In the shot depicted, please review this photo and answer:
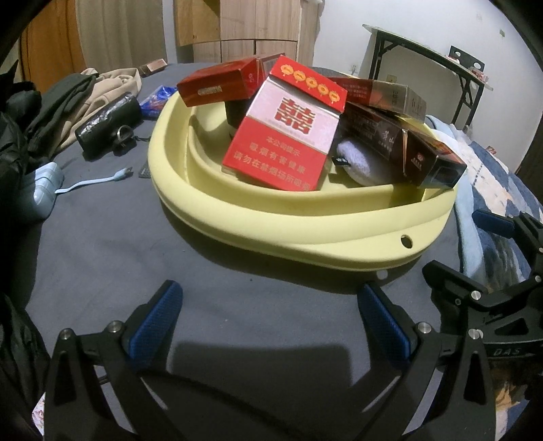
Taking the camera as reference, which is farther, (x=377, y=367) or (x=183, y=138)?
(x=183, y=138)

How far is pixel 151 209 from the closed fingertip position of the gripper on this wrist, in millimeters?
97

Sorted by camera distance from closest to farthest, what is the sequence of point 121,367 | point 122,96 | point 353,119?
1. point 121,367
2. point 353,119
3. point 122,96

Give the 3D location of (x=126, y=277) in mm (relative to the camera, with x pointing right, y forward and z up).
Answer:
(-89, 104, -32)

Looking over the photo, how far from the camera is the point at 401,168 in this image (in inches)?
3.81

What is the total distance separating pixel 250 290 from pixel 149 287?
60 millimetres

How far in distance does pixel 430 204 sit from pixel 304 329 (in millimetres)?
103

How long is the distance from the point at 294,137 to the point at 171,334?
0.130 m

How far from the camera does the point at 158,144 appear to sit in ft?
0.378

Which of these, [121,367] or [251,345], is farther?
[251,345]

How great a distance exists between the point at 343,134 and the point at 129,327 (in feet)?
0.586

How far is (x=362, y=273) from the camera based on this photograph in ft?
0.366

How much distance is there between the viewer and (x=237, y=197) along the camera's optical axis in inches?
4.25

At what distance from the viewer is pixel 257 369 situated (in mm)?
82

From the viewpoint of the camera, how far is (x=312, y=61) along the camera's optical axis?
143.5cm

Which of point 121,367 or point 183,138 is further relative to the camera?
point 183,138

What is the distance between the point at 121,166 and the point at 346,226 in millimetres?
205

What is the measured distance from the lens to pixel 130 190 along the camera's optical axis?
0.143 m

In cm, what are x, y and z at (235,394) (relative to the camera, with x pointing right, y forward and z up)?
(-1.6, 7.4, -8.1)

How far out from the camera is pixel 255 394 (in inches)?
2.92

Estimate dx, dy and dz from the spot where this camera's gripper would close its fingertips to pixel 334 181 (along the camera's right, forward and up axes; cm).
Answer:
(5.0, 2.1, 6.8)

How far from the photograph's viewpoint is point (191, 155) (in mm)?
123

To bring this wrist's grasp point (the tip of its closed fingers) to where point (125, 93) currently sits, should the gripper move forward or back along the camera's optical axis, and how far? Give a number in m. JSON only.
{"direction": "forward", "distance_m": 0.036}

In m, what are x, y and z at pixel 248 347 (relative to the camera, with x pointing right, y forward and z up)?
(-0.010, 0.089, -0.060)

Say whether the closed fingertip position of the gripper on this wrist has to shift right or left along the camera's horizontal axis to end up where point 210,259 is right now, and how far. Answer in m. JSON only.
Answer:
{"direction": "left", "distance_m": 0.034}

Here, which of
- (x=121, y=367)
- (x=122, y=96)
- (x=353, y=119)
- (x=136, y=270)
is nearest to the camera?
(x=121, y=367)

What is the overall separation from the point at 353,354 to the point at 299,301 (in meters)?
0.043
